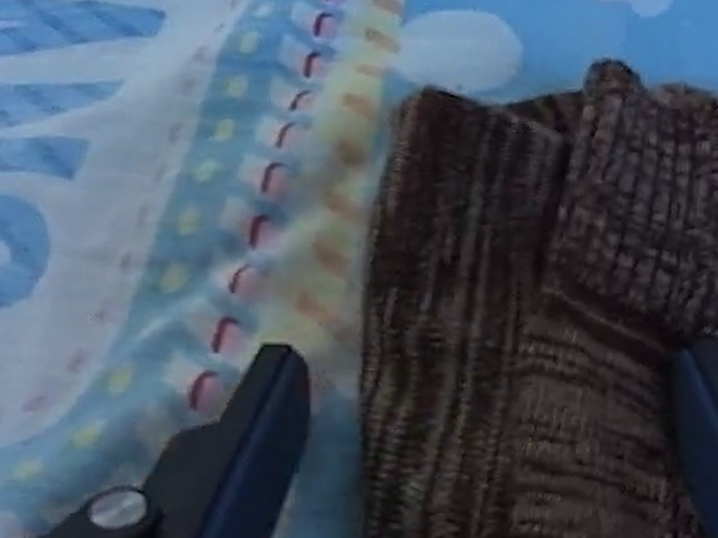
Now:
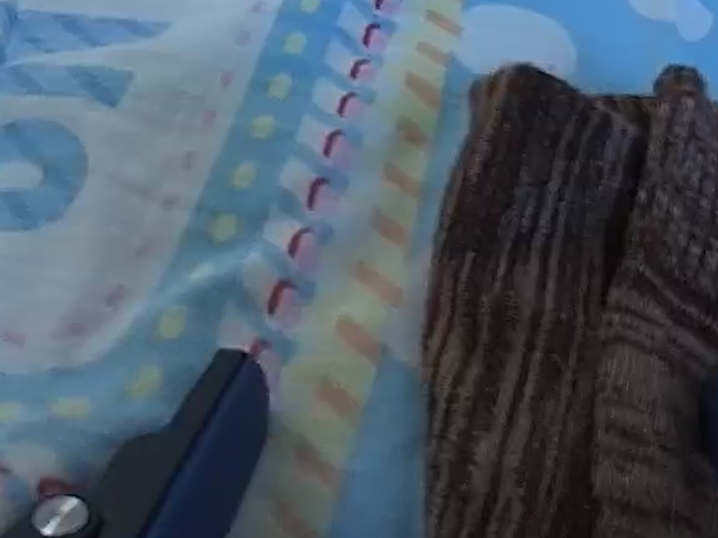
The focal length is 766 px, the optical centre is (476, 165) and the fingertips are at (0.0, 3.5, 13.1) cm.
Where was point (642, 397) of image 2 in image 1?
[561, 426]
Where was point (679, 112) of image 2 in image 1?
[604, 114]
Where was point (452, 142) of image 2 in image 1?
[379, 168]
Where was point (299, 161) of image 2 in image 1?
[239, 199]
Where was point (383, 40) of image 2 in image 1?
[323, 68]
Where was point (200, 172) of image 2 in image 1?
[150, 227]
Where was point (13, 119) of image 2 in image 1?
out of view
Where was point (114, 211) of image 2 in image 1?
[75, 280]
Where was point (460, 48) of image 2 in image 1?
[399, 62]
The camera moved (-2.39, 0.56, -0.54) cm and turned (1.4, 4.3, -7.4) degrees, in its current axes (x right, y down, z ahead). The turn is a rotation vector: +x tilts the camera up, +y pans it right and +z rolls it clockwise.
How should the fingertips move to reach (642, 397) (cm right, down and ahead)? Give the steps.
Match in image 1: (561, 426)
Lens distortion: small
With the camera's turn undone = (561, 426) rotated by (-1.4, -4.3, 7.4) degrees = (468, 451)
Shift in x = 468 - 642 = -174 px
Pixels from centre = 468 - 476 = -8 px
Depth = (focal length * move right - pixels from centre * move ahead) / shift = (766 * (-2.39) - (-8) * (-0.54)) / (-174) = (-1830.74 - 4.32) / (-174) = -1835.06 / (-174) = 10.5 cm
Right of the camera ~ 2.4 cm
Down from the camera ~ 3.3 cm
Offset = (right, down, depth) - fingertips = (2.4, 3.3, 10.5) - (0.0, 3.5, 13.1) = (2.4, -0.2, -2.6) cm
Between the fingers? maybe
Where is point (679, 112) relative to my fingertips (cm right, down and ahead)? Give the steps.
Match in image 1: (604, 114)
Lens distortion: small
With the camera's turn undone = (604, 114) rotated by (-1.4, -4.3, 7.4) degrees = (550, 146)
Shift in x = 550 - 679 = -129 px
Pixels from centre = 550 - 476 = 74 px
Depth = (focal length * move right - pixels from centre * move ahead) / shift = (766 * (-2.39) - 74 * (-0.54)) / (-129) = (-1830.74 - (-39.96)) / (-129) = -1790.78 / (-129) = 13.9 cm
Right of the camera = (x - centre x) * depth / focal length = (679 - 476) * 13.9 / 766 = 3.7 cm
Down from the camera = (y - centre y) * depth / focal length = (112 - 165) * 13.9 / 766 = -1.0 cm
Offset = (right, down, depth) - fingertips = (3.7, -1.0, 13.9) - (0.0, 3.5, 13.1) = (3.7, -4.5, 0.8) cm
Between the fingers? no
